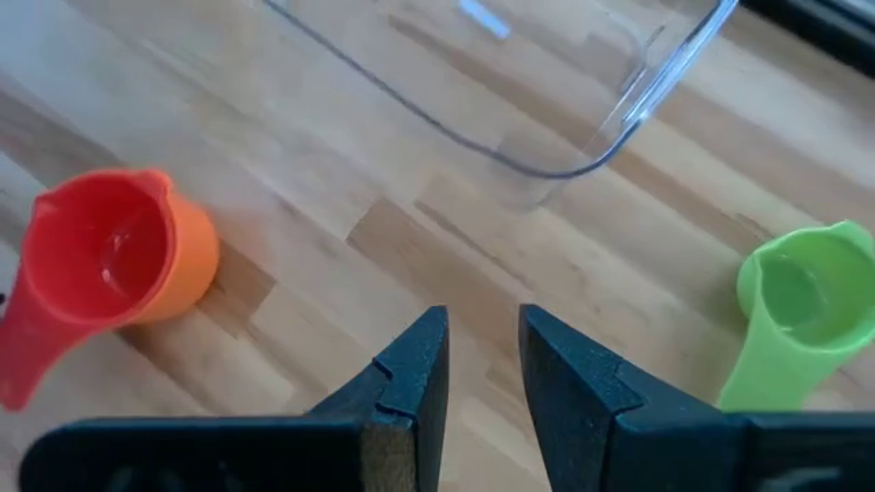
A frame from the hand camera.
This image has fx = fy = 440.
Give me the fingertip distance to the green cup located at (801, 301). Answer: About 249 millimeters
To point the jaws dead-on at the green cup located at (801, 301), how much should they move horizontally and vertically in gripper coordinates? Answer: Right 199 millimeters, down 65 millimeters
